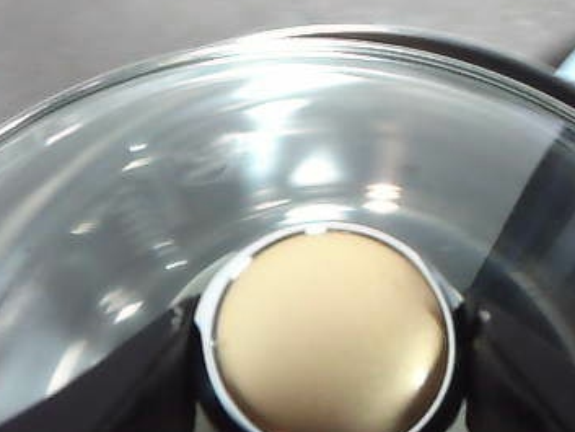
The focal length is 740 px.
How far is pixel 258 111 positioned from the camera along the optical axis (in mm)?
199

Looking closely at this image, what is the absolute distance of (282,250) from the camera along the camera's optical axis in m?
0.121

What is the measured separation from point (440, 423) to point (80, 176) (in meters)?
0.121

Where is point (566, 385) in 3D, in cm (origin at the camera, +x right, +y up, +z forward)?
(3.6, -2.2, 9.5)

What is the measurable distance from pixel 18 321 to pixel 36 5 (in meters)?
0.274

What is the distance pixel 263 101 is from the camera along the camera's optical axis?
19.9cm

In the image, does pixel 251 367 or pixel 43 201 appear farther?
pixel 43 201

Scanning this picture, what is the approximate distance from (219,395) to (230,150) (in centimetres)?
10.2

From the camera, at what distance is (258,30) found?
15.99 inches

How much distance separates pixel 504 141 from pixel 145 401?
0.431 feet

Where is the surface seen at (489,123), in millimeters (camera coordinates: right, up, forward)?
(54, 25, 195)

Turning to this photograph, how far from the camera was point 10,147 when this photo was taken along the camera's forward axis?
184mm

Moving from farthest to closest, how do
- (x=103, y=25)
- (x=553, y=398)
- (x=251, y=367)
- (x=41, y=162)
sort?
(x=103, y=25) > (x=41, y=162) > (x=251, y=367) > (x=553, y=398)

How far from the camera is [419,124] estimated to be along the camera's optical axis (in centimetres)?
20.0

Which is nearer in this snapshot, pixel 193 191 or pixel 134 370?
pixel 134 370

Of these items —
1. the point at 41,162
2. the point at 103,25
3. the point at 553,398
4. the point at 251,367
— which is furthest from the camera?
the point at 103,25

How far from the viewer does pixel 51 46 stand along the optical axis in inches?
15.99

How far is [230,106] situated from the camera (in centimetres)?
19.8

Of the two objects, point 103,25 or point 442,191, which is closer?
point 442,191

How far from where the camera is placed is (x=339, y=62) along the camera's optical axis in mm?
196

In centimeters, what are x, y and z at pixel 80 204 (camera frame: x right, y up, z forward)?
(-5.4, 0.3, 19.6)

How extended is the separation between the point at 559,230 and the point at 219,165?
9.3 cm
